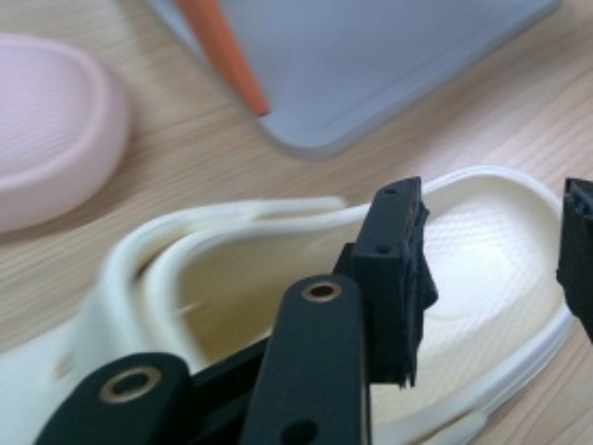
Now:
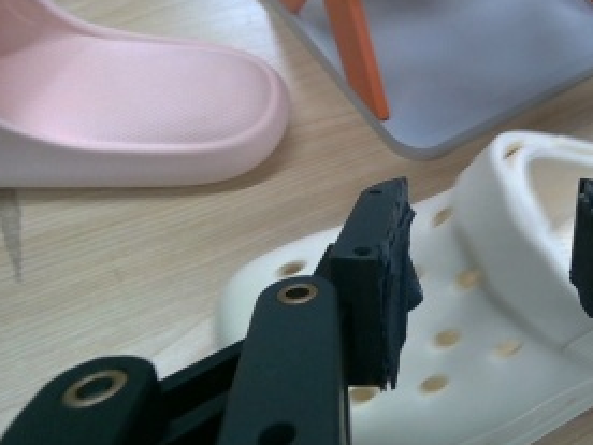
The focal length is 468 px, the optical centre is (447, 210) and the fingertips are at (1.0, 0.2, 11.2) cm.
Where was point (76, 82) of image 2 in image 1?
out of view
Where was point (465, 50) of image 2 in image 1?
[364, 13]
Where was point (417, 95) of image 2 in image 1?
[305, 78]
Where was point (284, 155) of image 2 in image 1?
[133, 176]
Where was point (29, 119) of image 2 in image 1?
out of view
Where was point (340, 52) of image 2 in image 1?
[194, 32]
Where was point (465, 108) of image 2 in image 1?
[367, 88]
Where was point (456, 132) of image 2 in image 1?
[356, 122]
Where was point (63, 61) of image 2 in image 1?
out of view
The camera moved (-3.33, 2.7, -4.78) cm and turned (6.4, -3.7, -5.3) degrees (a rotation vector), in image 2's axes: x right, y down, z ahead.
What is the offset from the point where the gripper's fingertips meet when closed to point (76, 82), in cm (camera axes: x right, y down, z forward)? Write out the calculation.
Same point in image 1: out of view, so can't triangulate
Estimated depth: about 23.2 cm
Right of the camera: about -18.6 cm
Down from the camera: about -6.4 cm
From the fingertips = (right, down, depth) - fingertips = (-18.6, -6.4, 23.2) - (1.0, 0.2, 11.2) = (-19.6, -6.6, 12.0) cm
Between the fingers? no
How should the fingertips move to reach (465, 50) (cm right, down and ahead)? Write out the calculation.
Same point in image 1: (364, 13)
Lens distortion: small
With the camera's turn undone = (364, 13) rotated by (-6.4, 3.7, 5.3) degrees = (413, 68)
Shift in x = 413 - 465 = -52 px
Pixels from centre = 413 - 447 = -34 px
Depth = (focal length * move right - pixels from centre * move ahead) / shift = (468 * (-3.33) - (-34) * (-4.78)) / (-52) = (-1558.44 - 162.52) / (-52) = -1720.96 / (-52) = 33.1 cm
Right of the camera = (x - centre x) * depth / focal length = (465 - 447) * 33.1 / 468 = 1.3 cm
Down from the camera = (y - centre y) * depth / focal length = (50 - 210) * 33.1 / 468 = -11.3 cm
From the fingertips = (right, down, depth) - fingertips = (1.3, -11.3, 33.1) - (1.0, 0.2, 11.2) = (0.3, -11.5, 21.9) cm
Between the fingers? no
